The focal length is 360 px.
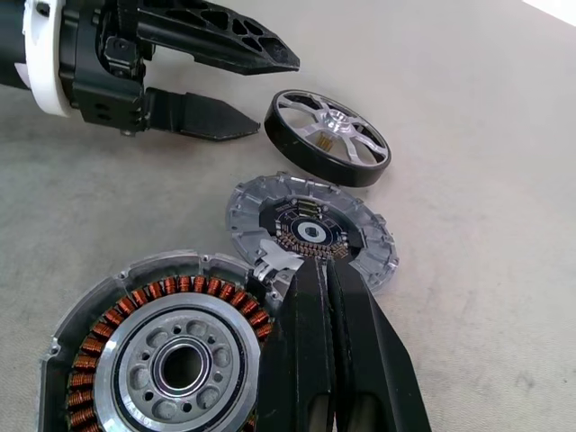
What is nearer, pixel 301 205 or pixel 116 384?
pixel 116 384

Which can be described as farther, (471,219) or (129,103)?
(471,219)

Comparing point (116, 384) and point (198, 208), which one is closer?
point (116, 384)

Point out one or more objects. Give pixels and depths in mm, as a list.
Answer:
- lid [310,229]: 185 mm
- housing [163,352]: 131 mm

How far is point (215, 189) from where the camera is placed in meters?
0.209

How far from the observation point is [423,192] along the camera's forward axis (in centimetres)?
24.0

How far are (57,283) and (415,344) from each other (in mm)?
167

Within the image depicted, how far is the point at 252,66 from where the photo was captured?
177 mm

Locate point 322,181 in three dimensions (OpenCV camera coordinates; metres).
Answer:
(0.024, -0.022, 0.218)

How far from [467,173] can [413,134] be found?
5.1 centimetres

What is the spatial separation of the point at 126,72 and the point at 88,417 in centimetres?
14.1

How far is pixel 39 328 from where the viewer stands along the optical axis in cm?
14.4

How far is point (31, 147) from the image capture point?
7.98 inches

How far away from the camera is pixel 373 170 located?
0.203m

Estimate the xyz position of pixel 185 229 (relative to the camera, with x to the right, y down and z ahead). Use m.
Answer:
(-0.052, 0.006, 0.188)

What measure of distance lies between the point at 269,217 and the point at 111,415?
107 mm

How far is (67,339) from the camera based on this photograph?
0.126 meters

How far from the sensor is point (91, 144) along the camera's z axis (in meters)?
0.213
